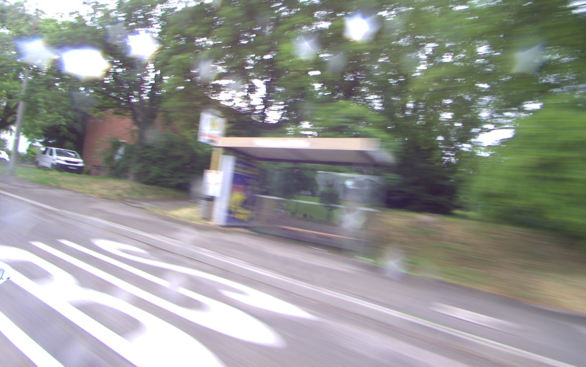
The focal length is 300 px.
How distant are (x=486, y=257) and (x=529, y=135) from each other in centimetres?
300

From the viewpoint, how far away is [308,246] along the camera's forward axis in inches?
329

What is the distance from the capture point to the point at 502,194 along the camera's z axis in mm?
5608

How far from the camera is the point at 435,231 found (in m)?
8.29

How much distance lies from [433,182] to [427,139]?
21.2ft

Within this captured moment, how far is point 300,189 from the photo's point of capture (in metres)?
10.3

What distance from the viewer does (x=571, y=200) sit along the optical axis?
17.0 feet

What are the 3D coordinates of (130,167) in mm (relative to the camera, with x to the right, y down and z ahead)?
(-9168, -1308, 16838)

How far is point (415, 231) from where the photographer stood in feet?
27.5

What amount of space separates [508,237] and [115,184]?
1739 cm

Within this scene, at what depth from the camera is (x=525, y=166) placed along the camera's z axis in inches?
204

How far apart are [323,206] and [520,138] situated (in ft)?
16.5

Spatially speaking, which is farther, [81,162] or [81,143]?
[81,143]

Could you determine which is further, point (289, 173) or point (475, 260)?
point (289, 173)

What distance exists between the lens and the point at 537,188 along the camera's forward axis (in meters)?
5.31

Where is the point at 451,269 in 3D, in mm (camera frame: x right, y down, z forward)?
(3513, 1665, 6721)

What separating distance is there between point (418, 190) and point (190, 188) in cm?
1365

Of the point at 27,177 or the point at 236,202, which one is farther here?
the point at 27,177

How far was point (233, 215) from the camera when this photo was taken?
8626mm

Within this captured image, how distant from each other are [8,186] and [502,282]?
57.7ft

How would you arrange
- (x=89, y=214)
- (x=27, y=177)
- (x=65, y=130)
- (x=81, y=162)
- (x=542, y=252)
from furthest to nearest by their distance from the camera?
(x=65, y=130)
(x=81, y=162)
(x=27, y=177)
(x=89, y=214)
(x=542, y=252)

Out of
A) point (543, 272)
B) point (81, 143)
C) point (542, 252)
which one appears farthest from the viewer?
point (81, 143)

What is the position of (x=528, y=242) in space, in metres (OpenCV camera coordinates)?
(5.83, 1.22, 7.50)
